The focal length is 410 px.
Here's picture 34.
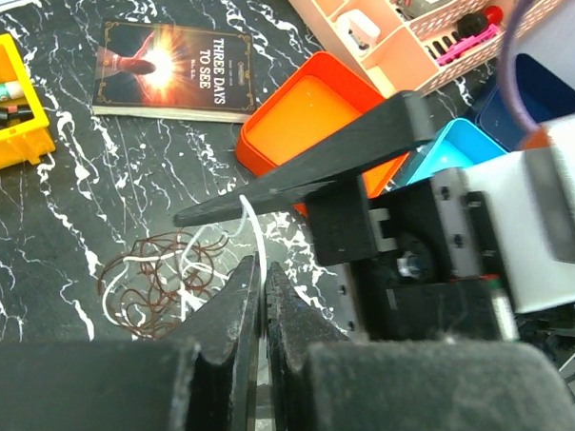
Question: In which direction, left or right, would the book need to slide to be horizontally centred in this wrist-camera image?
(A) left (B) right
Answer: (B) right

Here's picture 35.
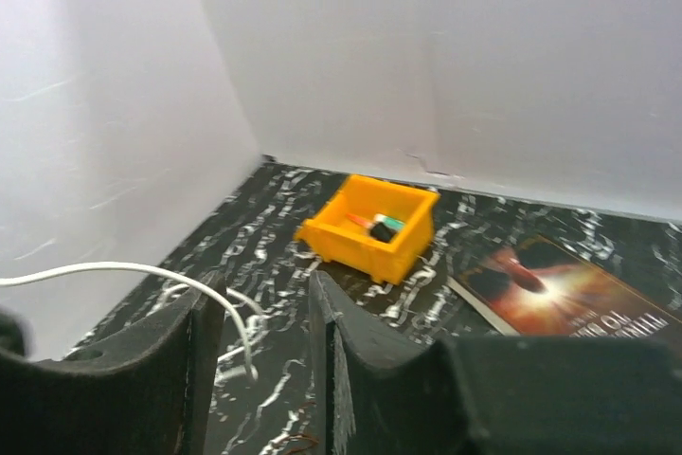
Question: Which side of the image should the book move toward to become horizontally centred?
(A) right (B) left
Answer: (B) left

